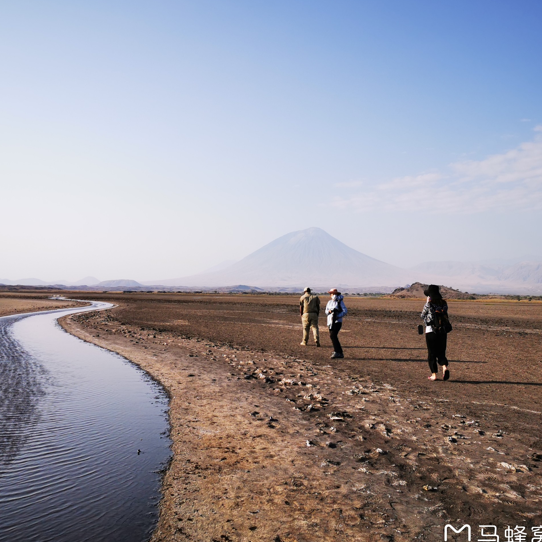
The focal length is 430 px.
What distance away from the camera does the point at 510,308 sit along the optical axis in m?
50.6

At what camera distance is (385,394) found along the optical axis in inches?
367

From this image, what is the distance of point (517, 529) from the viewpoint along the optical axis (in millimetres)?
4210

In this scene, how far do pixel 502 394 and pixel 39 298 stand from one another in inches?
2979

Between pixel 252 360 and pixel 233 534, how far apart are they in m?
9.36

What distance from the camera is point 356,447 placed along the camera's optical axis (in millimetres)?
6315

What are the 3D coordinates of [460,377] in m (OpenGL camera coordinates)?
(4.94, -2.79, -11.38)

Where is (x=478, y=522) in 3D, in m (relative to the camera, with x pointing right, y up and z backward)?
(2.04, -2.48, -4.33)

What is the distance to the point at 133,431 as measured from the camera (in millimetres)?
7033

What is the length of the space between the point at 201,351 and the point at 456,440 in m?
10.1

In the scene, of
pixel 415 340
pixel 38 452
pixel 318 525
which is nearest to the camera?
pixel 318 525

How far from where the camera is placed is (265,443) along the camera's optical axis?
21.2 feet

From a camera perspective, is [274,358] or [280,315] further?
[280,315]

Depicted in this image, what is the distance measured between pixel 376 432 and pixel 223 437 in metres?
2.43

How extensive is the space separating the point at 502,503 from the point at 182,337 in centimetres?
1557

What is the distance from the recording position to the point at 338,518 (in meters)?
4.32

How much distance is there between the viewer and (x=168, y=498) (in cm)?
476

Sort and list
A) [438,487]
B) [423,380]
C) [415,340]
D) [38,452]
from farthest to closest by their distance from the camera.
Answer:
1. [415,340]
2. [423,380]
3. [38,452]
4. [438,487]

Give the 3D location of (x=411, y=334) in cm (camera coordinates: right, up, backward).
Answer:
(699, -317, -2166)

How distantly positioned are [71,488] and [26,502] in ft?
1.54

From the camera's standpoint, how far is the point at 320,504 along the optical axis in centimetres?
463

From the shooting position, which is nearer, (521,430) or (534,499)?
(534,499)

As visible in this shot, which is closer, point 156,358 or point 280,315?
point 156,358
